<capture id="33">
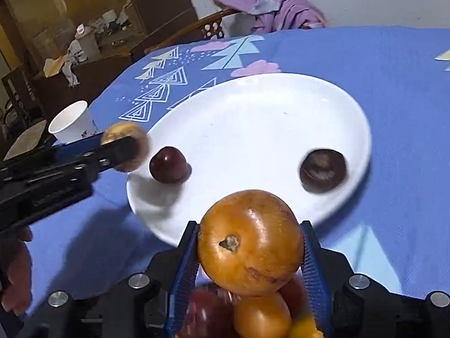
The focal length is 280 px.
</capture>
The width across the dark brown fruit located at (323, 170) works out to 4 centimetres.
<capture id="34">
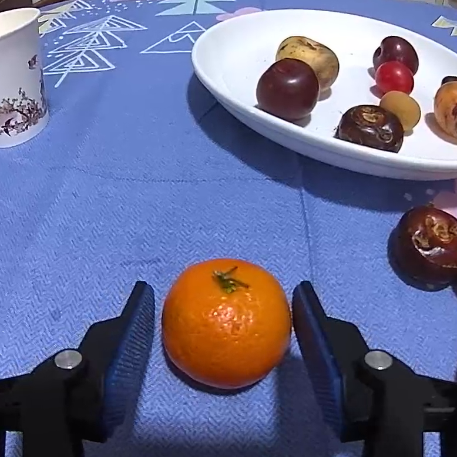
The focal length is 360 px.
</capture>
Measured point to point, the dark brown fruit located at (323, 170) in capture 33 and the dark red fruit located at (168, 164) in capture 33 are 15 centimetres apart.
